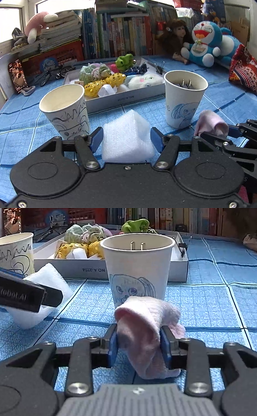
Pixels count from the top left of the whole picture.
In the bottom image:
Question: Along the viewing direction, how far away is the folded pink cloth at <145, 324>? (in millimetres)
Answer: 129 millimetres

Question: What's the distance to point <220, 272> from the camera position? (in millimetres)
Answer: 334 millimetres

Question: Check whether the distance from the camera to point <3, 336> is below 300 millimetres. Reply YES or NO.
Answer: YES

